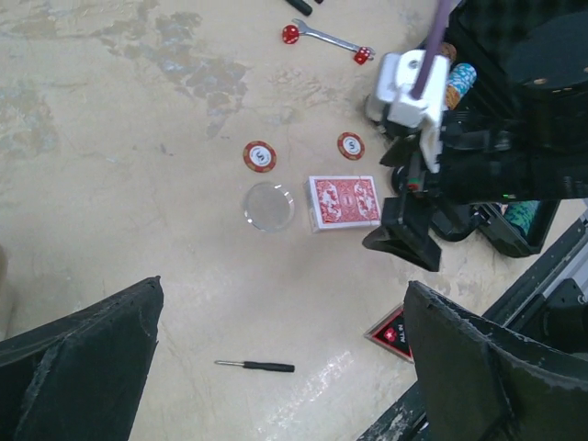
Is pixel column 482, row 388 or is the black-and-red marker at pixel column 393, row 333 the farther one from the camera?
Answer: black-and-red marker at pixel column 393, row 333
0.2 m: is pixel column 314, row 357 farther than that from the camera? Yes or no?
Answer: yes
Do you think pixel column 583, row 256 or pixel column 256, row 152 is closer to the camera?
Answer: pixel column 256, row 152
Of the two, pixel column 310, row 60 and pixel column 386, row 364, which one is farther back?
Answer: pixel column 310, row 60
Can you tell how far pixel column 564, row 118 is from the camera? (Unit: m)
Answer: 0.216
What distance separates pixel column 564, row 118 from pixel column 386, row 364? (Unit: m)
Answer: 0.323
